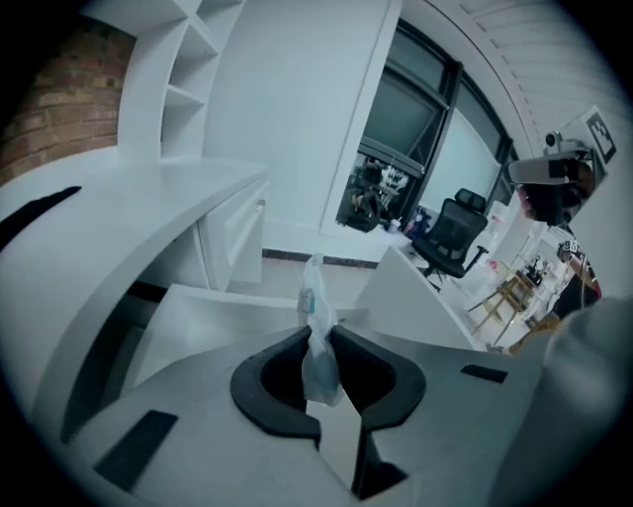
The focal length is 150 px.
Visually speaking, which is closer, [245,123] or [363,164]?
[245,123]

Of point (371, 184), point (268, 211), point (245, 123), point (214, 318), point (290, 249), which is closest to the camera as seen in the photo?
point (214, 318)

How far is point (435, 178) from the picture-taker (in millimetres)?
1404

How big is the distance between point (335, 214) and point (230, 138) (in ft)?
2.904

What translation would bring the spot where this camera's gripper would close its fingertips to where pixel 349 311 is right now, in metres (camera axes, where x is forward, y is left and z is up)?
(0.114, -0.037, -0.040)

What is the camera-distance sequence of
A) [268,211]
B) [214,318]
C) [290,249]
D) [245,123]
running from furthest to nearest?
[290,249] → [268,211] → [245,123] → [214,318]

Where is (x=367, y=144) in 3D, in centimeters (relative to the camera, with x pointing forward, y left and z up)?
(110.0, -39.8, 93.4)

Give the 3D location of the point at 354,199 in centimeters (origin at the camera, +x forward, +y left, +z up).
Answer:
(126.5, -29.5, 46.6)

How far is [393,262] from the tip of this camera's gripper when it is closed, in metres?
0.139

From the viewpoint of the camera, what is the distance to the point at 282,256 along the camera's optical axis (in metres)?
1.264

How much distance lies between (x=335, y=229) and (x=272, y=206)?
535 millimetres

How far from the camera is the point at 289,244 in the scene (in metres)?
1.208

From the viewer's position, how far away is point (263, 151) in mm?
784

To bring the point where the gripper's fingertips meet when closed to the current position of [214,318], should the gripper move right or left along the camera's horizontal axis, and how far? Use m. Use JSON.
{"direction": "left", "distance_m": 0.152}

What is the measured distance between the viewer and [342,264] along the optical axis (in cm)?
142.9

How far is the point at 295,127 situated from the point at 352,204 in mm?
710

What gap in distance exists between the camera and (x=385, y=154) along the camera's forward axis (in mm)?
1168

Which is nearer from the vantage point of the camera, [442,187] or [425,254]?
[425,254]

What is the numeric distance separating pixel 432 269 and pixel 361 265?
686 mm

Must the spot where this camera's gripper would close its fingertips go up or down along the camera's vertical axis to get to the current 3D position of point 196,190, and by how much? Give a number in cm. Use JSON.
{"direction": "up", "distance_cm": 12.9}

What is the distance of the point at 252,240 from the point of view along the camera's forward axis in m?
0.792

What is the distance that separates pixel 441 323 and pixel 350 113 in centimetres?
114.5

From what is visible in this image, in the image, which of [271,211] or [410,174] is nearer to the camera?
[271,211]

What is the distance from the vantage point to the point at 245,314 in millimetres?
181

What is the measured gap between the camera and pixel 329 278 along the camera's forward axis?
125.8 centimetres

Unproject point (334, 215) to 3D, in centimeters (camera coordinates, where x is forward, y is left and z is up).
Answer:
(114.2, -10.6, 28.7)

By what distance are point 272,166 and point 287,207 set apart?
29.4 cm
